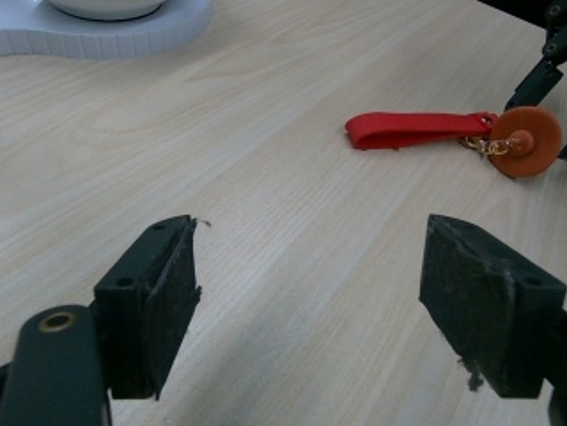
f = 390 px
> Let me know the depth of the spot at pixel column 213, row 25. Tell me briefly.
That's 29.5 centimetres.
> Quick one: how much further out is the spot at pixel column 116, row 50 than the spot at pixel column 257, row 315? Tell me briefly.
The spot at pixel column 116, row 50 is 8.8 centimetres farther back.
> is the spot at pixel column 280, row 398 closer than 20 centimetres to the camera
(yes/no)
yes
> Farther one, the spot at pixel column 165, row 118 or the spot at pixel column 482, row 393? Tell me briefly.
The spot at pixel column 165, row 118 is farther.
